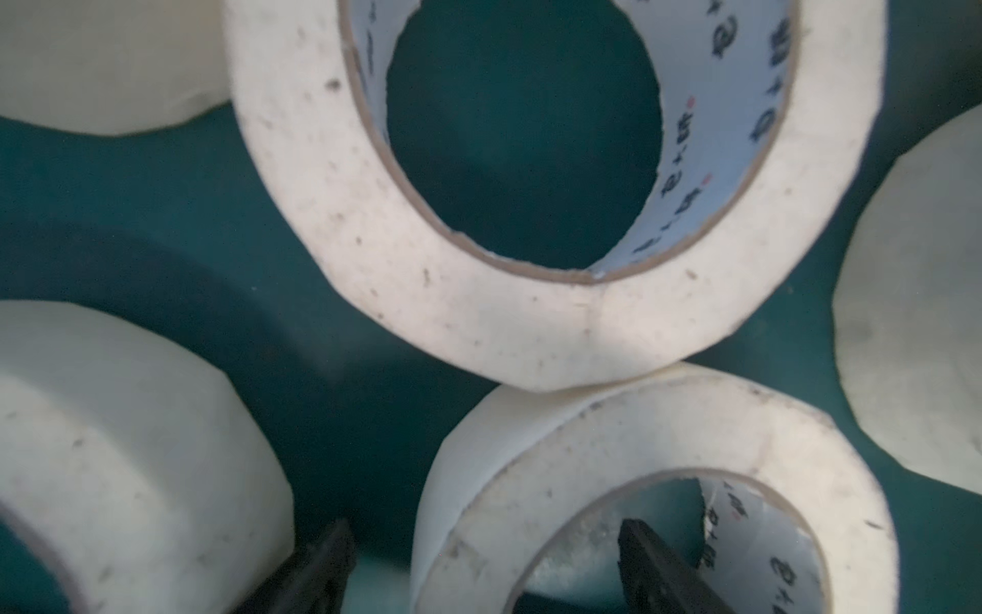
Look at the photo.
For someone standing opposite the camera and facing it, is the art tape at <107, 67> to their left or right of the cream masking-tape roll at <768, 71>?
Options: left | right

right

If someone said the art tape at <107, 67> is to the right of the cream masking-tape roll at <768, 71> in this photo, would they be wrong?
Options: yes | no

yes

